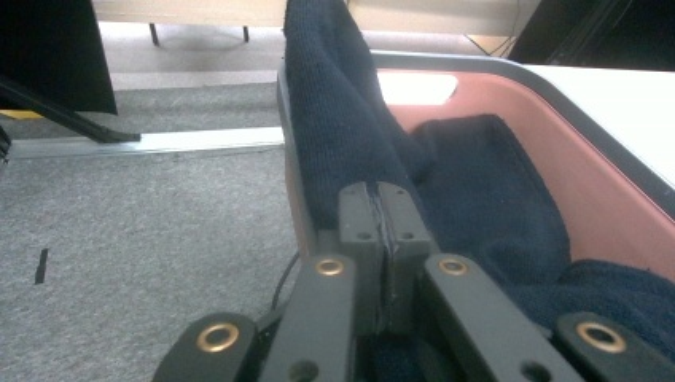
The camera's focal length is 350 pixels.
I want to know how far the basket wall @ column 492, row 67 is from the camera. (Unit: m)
0.254 metres
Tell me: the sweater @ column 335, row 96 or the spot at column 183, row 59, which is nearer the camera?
the sweater @ column 335, row 96
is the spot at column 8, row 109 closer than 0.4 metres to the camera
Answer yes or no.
no
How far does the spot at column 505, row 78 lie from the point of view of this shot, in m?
0.258 metres
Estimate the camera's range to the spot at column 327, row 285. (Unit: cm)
6.6 centimetres
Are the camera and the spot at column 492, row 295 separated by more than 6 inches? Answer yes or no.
no
